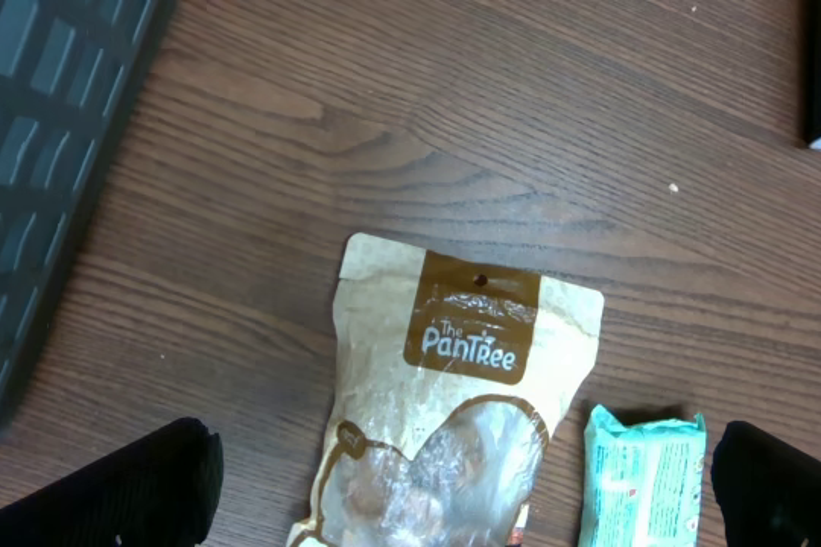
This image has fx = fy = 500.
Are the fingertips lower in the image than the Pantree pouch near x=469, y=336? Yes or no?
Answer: yes
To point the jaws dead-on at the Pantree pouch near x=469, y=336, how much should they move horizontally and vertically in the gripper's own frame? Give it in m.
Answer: 0.010 metres to the right / 0.077 metres down
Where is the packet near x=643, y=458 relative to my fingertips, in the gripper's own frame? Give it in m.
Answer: 0.113 metres to the right / 0.152 metres down / 0.142 metres forward
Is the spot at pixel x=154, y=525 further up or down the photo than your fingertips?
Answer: down
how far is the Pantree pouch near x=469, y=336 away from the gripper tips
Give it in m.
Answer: approx 0.175 metres
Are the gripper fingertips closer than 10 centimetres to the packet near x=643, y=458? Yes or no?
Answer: no
